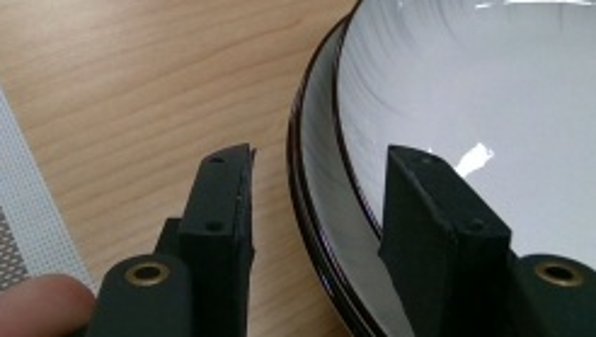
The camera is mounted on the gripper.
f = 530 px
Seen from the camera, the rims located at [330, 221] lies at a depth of 0.111 m.
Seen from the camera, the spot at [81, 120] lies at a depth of 0.181 m.
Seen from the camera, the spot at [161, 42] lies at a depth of 0.211 m.
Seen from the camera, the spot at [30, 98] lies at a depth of 0.181 m.
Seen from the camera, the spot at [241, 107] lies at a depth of 0.198 m.
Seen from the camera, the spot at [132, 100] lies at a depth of 0.190 m.
